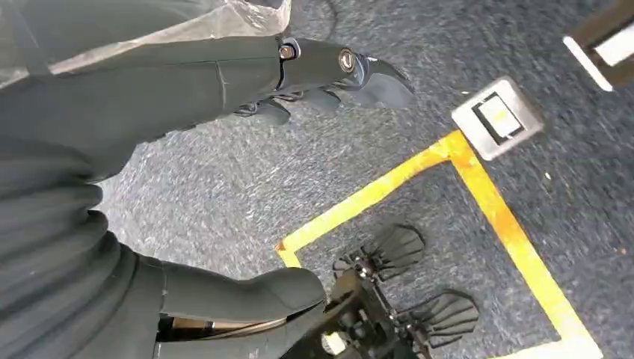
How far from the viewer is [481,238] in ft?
2.064

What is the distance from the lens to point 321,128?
0.756 m

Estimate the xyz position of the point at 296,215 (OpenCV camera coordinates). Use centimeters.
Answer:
(-6.7, 8.6, 82.3)

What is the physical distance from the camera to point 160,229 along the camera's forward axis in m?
1.093

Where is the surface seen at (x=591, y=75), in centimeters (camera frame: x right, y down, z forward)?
(44.5, -17.5, 52.3)

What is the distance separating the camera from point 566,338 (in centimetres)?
58.9

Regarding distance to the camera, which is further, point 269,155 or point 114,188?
point 114,188

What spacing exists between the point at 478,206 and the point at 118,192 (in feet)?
3.895

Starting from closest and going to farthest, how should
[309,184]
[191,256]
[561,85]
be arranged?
[561,85], [309,184], [191,256]

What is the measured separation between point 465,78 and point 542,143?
18.0 centimetres

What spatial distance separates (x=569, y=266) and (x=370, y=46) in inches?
22.33

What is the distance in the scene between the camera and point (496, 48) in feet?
1.889

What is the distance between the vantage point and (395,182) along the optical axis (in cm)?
69.2

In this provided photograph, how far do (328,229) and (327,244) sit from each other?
0.134ft

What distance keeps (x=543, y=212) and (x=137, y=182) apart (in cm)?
117.4

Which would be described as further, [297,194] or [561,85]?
[297,194]

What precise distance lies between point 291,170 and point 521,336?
60.6 centimetres

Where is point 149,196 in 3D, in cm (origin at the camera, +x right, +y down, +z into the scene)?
(-59.5, 5.1, 109.2)

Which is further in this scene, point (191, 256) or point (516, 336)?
point (191, 256)

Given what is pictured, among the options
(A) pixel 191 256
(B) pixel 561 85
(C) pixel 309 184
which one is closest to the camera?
(B) pixel 561 85

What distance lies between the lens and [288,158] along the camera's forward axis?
80.9 cm

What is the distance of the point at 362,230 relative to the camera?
2.437 ft

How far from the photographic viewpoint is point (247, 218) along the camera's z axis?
0.902 metres
